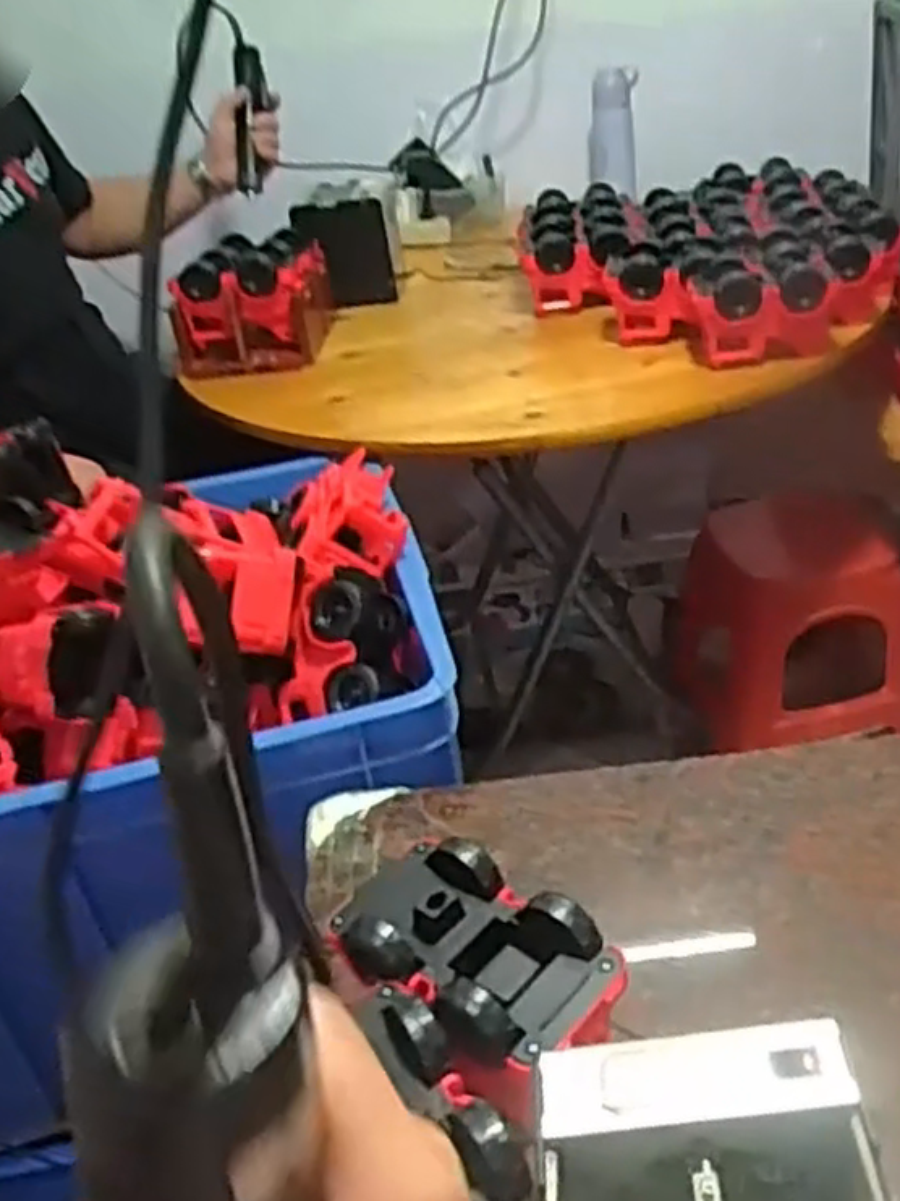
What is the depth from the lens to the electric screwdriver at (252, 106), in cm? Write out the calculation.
Edge pixels: (250, 44), (256, 194)
Actual size across the view ≈ 20.1 cm
Size in pixels = √((256 - 250)² + (194 - 44)²) = 150 px
Focal length ≈ 1080 px
Depth = focal length × actual size / size in pixels = 1080 × 20.1 / 150 = 144.7 cm
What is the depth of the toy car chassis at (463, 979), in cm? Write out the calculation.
Edge pixels: (394, 858), (599, 1044)
Actual size across the view ≈ 14.2 cm
Size in pixels = √((599 - 394)² + (1044 - 858)²) = 277 px
Depth = focal length × actual size / size in pixels = 1080 × 14.2 / 277 = 55.4 cm
